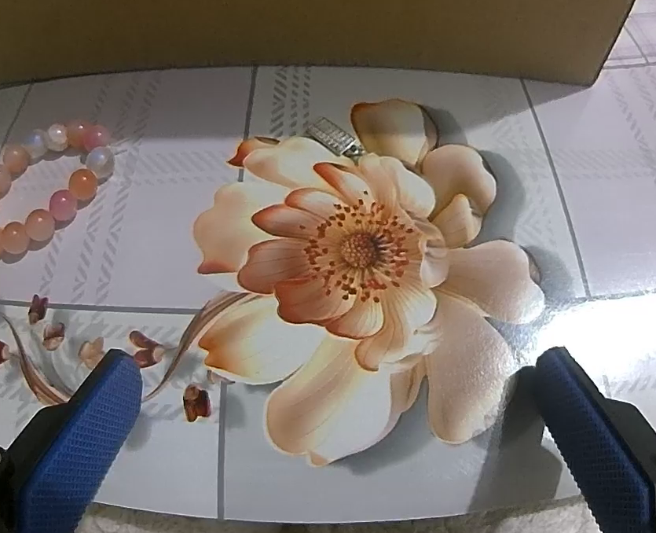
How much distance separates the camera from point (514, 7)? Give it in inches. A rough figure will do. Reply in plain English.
The range from the camera to point (514, 7) is 5 inches.

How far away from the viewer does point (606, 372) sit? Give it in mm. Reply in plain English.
The z-distance from the camera to point (606, 372) is 115 millimetres.

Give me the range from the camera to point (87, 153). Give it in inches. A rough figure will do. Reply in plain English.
The distance between the lens and point (87, 153) is 6 inches.

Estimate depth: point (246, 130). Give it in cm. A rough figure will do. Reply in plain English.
Point (246, 130) has a depth from the camera of 15 centimetres.

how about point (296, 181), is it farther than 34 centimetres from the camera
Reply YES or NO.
NO

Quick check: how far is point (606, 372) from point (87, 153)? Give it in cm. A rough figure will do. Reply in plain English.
Measured in 3D, the distance from point (606, 372) to point (87, 153) is 18 centimetres.

